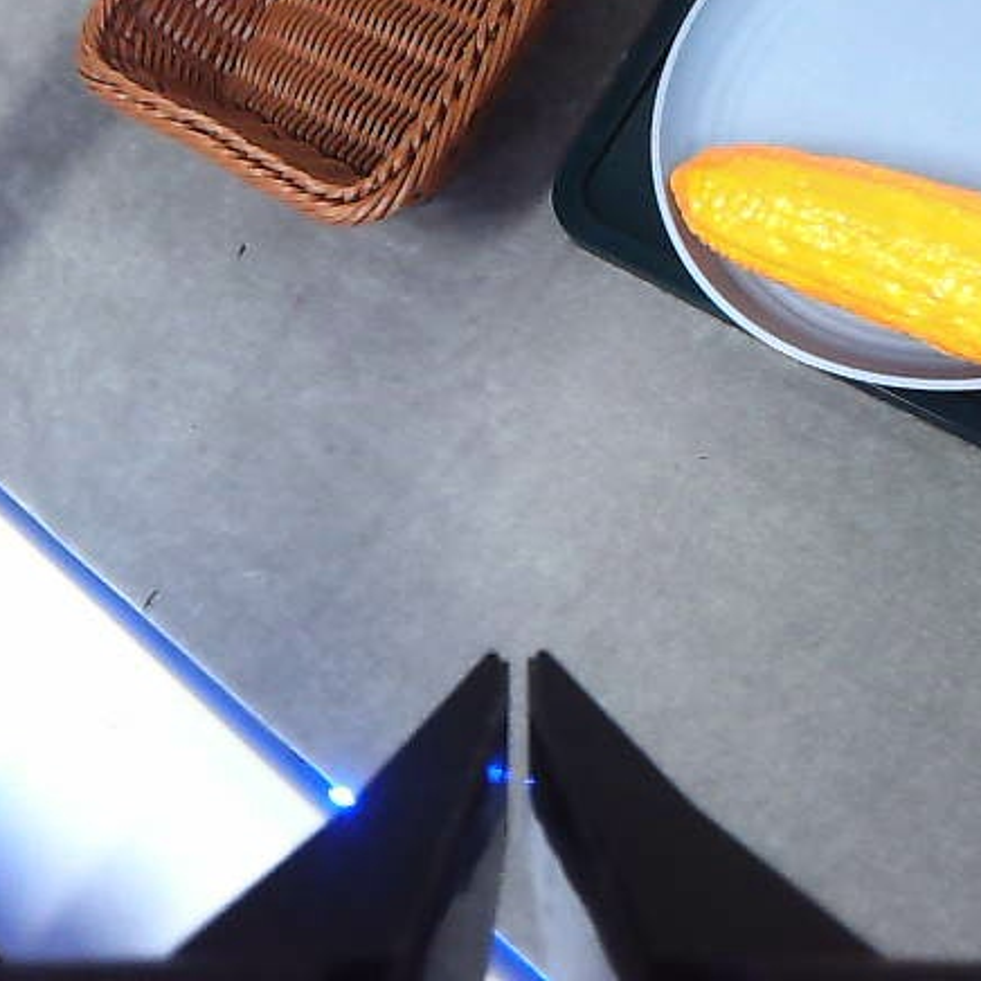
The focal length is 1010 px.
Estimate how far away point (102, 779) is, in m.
0.405
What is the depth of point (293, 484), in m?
0.416
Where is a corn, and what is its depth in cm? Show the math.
Location: (883, 253)
Opposite edges: (859, 315), (903, 171)
Size in the image = √((903 − 859)² + (315 − 171)²) = 151 px
True size ≈ 4.6 cm
Depth = focal length × true size / size in the image = 1010 × 4.6 / 151 = 30.8 cm
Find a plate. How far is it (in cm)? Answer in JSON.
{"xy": [790, 39], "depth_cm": 38.2}
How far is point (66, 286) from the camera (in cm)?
49.3
